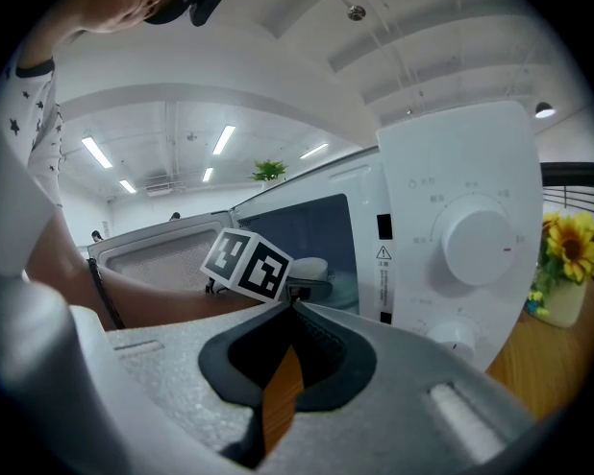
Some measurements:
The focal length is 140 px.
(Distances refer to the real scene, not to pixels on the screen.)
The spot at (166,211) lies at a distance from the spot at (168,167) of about 5.4 feet.
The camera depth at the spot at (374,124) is 9.7 feet.
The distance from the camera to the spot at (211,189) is 16.2 feet.
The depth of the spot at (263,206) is 0.8 feet.
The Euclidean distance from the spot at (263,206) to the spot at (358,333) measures 0.7 feet.
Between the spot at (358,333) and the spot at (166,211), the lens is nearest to the spot at (358,333).
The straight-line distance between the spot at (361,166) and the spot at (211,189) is 20.1 feet.
